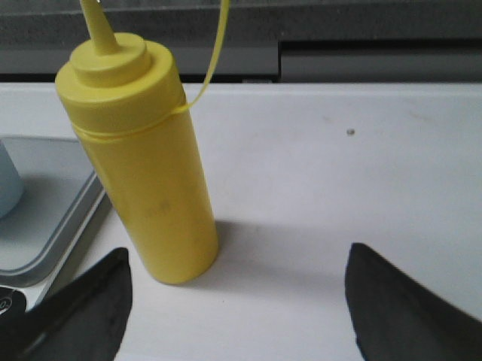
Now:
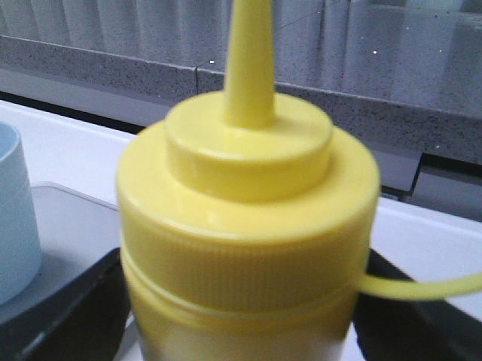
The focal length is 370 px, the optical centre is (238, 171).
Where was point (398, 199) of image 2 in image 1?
[273, 82]
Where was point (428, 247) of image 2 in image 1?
[291, 107]
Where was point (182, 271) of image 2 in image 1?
[101, 119]
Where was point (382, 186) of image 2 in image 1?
[259, 74]
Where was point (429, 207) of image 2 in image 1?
[294, 80]
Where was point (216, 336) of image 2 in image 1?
[125, 143]
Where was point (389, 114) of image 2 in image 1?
[244, 16]
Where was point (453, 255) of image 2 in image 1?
[307, 108]
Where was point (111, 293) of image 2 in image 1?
on the gripper
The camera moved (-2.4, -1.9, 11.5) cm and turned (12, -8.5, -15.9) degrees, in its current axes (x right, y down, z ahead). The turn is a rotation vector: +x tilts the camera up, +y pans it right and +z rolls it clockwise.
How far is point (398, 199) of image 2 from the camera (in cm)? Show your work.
In image 1: (273, 82)
Lens distortion: small
With the camera's turn undone = (273, 82) rotated by (-12, 8.5, 15.9) degrees = (340, 179)
Parallax in x = 340 - 398 = -58 px
Pixels from centre = 340 - 238 = 102 px
Depth = (focal length * move right - pixels from centre * move ahead) / parallax = (370 * (-2.4) - 102 * 11.5) / (-58) = (-888 - 1173) / (-58) = -2061 / (-58) = 35.5 cm
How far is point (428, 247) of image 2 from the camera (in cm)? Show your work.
In image 1: (291, 107)
Lens distortion: small
With the camera's turn undone = (291, 107) rotated by (-12, 8.5, 15.9) degrees = (353, 209)
Parallax in x = 353 - 428 = -75 px
Pixels from centre = 353 - 238 = 115 px
Depth = (focal length * move right - pixels from centre * move ahead) / parallax = (370 * (-2.4) - 115 * 11.5) / (-75) = (-888 - 1322.5) / (-75) = -2210.5 / (-75) = 29.5 cm
